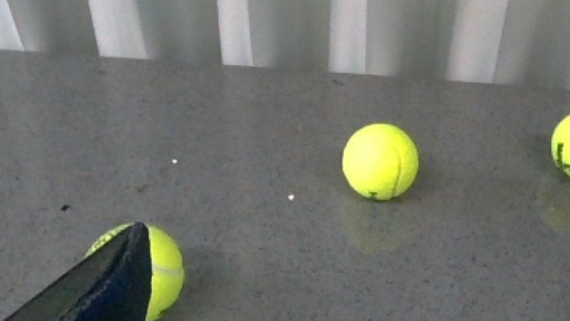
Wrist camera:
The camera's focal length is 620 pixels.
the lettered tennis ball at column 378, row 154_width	0.07 meters
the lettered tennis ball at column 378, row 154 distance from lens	0.53 meters
